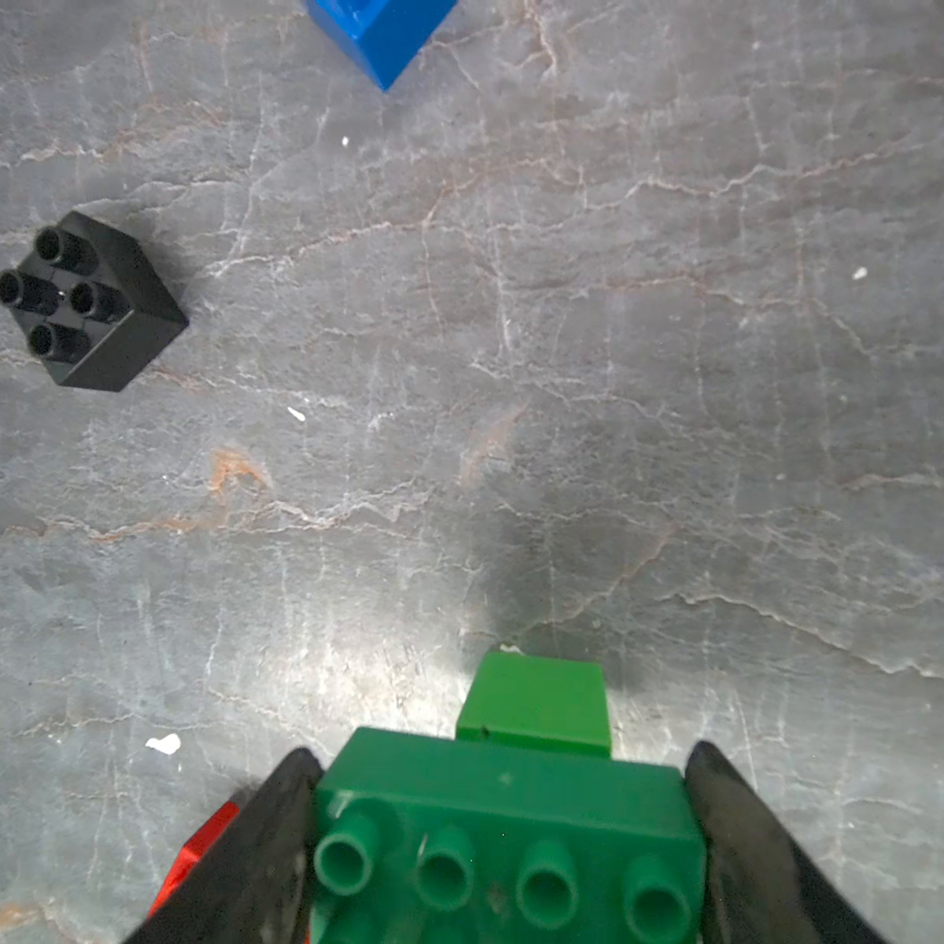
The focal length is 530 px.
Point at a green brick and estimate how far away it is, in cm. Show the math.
Pixel: (488, 843)
Edges: (320, 835), (701, 835)
Apparent size = 701 - 320 = 381 px
Actual size: about 5.8 cm
Distance = focal length * actual size / apparent size = 530 * 5.8 / 381 = 8.1 cm
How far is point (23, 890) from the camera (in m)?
0.17
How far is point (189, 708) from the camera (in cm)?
16.1
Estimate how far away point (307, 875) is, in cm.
8.6
